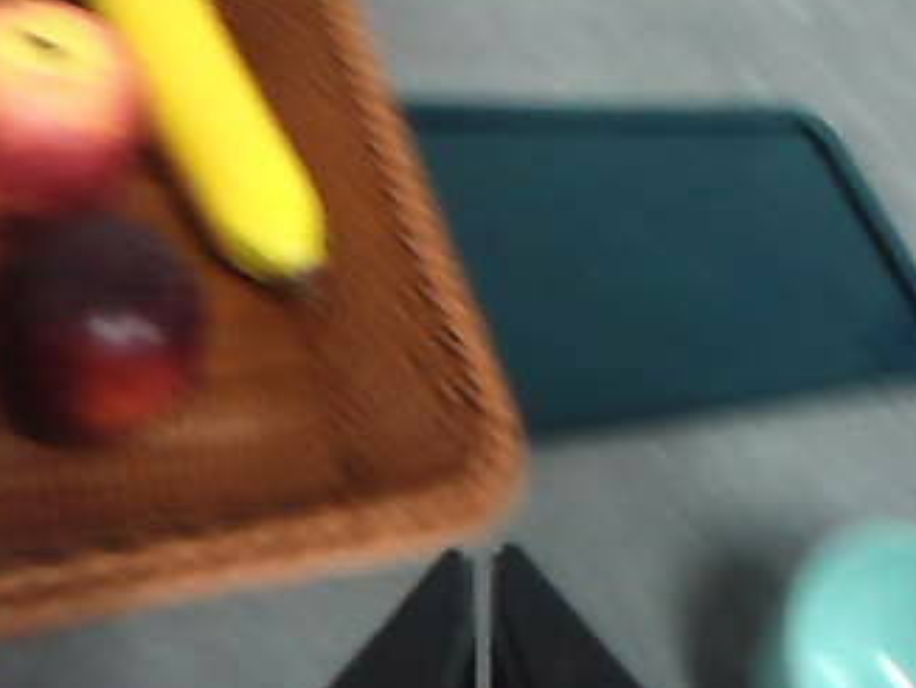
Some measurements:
From which side should air be blown at the long yellow banana to move it toward the photo's middle, left or right?
Answer:
left
If you push the long yellow banana sideways from its left side, as seen from the camera, does it move toward the gripper or away from the gripper?
Answer:
toward the gripper
If the image is split into two equal columns numbered 0 and 1 from the right, which holds the red-orange apple-like fruit seen at [18, 102], column 1 or column 0?
Answer:
column 1
